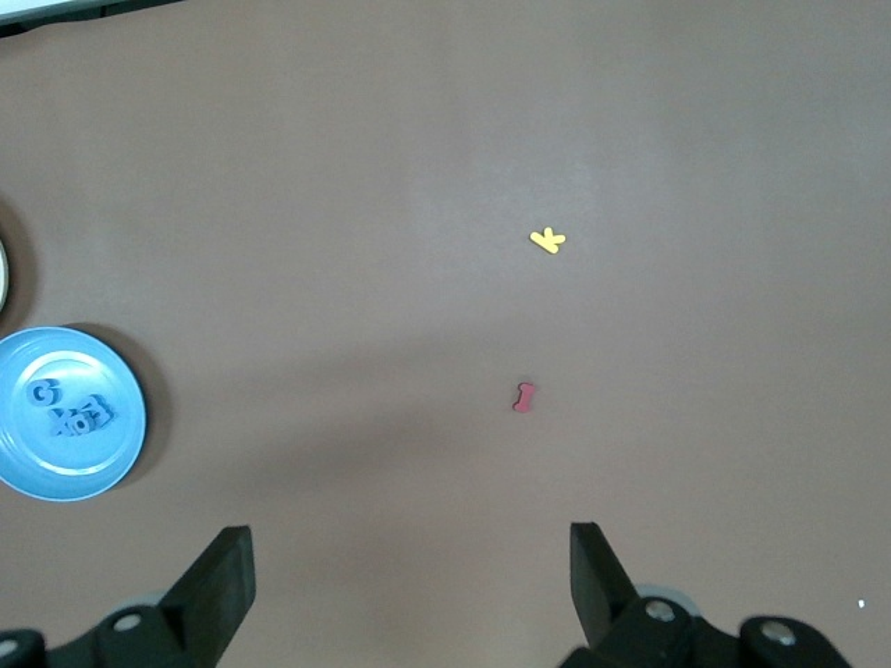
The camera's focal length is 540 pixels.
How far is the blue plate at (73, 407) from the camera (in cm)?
61.6
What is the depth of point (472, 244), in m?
0.588
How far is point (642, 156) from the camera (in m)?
0.576
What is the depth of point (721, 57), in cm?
56.3
